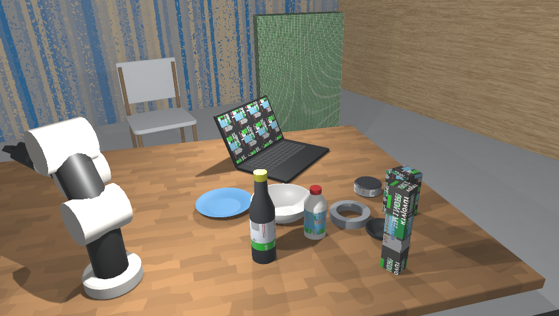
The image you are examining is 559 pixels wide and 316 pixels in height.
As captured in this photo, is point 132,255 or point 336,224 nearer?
point 132,255

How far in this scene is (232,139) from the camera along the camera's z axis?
53.68 inches

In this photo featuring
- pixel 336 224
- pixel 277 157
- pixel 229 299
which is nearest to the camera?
pixel 229 299

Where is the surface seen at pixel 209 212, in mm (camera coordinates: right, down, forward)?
(-205, 159, 1094)

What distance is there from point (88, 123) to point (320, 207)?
55.8cm

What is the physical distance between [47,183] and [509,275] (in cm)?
140.6

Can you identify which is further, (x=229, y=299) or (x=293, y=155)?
(x=293, y=155)

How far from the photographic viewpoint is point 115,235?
0.790m

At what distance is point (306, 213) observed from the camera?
0.955m

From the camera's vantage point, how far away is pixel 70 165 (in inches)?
29.20

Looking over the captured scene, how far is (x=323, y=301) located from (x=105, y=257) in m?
0.465

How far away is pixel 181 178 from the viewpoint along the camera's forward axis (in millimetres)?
1311

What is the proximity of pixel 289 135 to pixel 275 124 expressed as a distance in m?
0.116

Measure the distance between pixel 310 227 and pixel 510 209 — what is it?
1982 mm

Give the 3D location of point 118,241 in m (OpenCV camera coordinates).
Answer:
(-0.343, 0.178, 0.799)

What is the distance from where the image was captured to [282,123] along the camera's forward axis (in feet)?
8.583

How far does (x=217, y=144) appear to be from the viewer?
158.5 cm

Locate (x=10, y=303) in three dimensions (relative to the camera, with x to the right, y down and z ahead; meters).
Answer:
(-0.572, 0.310, 0.797)

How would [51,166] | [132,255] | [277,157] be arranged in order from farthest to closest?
[277,157] > [132,255] > [51,166]

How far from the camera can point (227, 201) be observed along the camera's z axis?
3.787 ft

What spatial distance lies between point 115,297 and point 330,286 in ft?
1.522

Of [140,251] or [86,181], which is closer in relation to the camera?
[86,181]

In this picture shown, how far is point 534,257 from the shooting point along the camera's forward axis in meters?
1.958
